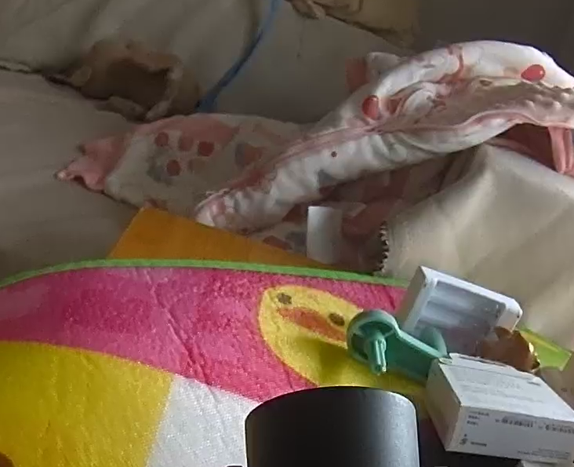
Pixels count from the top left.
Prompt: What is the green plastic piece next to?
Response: The green plastic piece is next to the white boxes.

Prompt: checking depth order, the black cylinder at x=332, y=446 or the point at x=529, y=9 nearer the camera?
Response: The black cylinder at x=332, y=446.

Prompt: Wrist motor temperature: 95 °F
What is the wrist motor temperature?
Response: 95 °F

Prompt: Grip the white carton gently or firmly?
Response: Gently

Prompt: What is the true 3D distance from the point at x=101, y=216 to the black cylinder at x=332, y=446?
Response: About 495mm, straight-line.

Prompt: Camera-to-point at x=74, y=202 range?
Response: Depth: 571mm.

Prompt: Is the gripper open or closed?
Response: I can't tell, because no gripper jaws are clearly visible.

